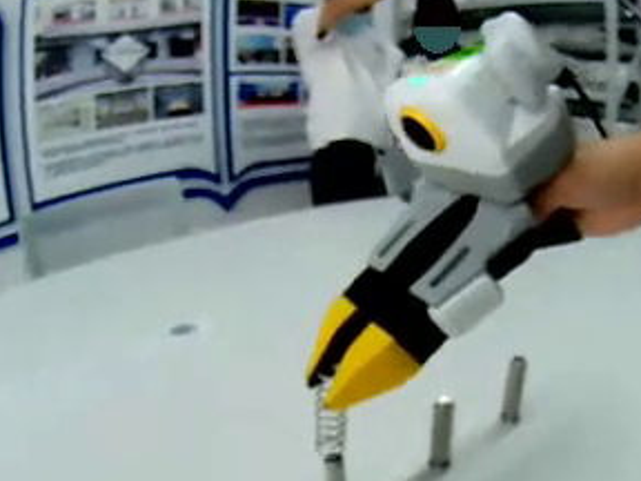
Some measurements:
Operator: How far does the camera sit from point (52, 370)? Give it in mm.
Robot: 501 millimetres or so.
Operator: What's the distance from my viewpoint to point (168, 125)? Give it in mm.
Robot: Point (168, 125) sits about 2228 millimetres away.
Operator: Depth to point (579, 1), please. Give it in mm.
Robot: It's roughly 1965 millimetres from the lens.
Operator: Estimate the true distance between point (52, 370) and point (168, 125). Give it in mm.
Robot: Somewhere around 1922 millimetres.
Operator: What is the depth value of point (619, 14)? Give it in mm.
Robot: I'd say 2065 millimetres.
Operator: Depth of point (566, 430) from the viewer? Give it in mm.
Robot: 326 millimetres or so.
